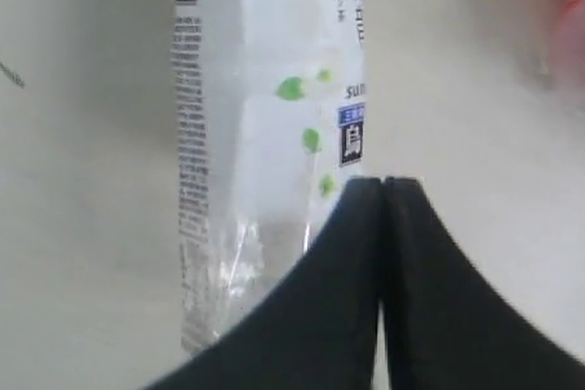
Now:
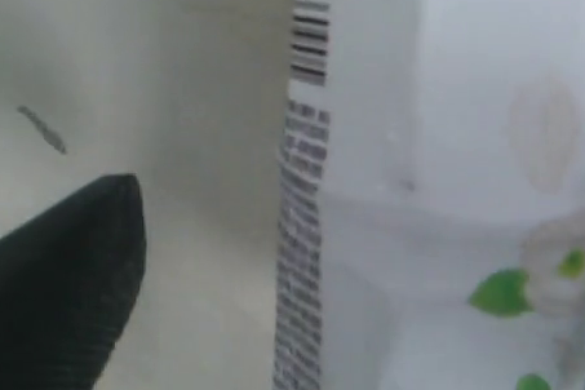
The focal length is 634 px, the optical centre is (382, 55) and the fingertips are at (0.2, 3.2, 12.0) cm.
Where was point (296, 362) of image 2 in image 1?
[192, 156]
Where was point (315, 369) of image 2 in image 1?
[203, 153]
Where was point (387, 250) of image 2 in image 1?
[234, 73]
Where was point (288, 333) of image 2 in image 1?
[186, 142]
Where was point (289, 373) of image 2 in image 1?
[189, 165]
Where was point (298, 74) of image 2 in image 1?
[181, 2]
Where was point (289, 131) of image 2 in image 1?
[178, 33]
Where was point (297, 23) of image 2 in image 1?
out of view
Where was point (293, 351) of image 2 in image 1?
[190, 151]
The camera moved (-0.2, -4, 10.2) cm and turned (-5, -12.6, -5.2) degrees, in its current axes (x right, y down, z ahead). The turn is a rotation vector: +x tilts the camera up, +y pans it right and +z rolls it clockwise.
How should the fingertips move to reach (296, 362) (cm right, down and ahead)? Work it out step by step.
In image 1: (192, 156)
Lens distortion: small
Corrected for the turn = (192, 156) rotated by (5, 12.6, 5.2) degrees = (332, 86)
Shift in y = 86 - 362 = -276 px
Pixels from centre = 86 - 55 = 31 px
Depth = (focal length · move down - pixels from centre · move ahead) / shift = (634 · (-4) - 31 · 10.2) / (-276) = (-2536 - 316.2) / (-276) = -2852.2 / (-276) = 10.3 cm
Right of the camera = (x - centre x) · depth / focal length = (296 - 382) · 10.3 / 634 = -1.4 cm
Down from the camera = (y - centre y) · depth / focal length = (362 - 55) · 10.3 / 634 = 5.0 cm
Offset = (right, down, depth) - fingertips = (-1.4, 5.0, 10.3) - (0.2, 3.2, 12.0) = (-1.6, 1.8, -1.7) cm
Would the fingertips close on that exact spot? maybe
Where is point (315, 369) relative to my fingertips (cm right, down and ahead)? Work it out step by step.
In image 1: (203, 153)
Lens distortion: small
Corrected for the turn = (203, 153) rotated by (5, 12.6, 5.2) degrees = (342, 85)
Shift in y = 85 - 369 = -284 px
Pixels from centre = 85 - 55 = 30 px
Depth = (focal length · move down - pixels from centre · move ahead) / shift = (634 · (-4) - 30 · 10.2) / (-284) = (-2536 - 306) / (-284) = -2842 / (-284) = 10.0 cm
Right of the camera = (x - centre x) · depth / focal length = (315 - 382) · 10.0 / 634 = -1.1 cm
Down from the camera = (y - centre y) · depth / focal length = (369 - 55) · 10.0 / 634 = 5.0 cm
Offset = (right, down, depth) - fingertips = (-1.1, 5.0, 10.0) - (0.2, 3.2, 12.0) = (-1.3, 1.8, -2.0) cm
Would the fingertips close on that exact spot? yes
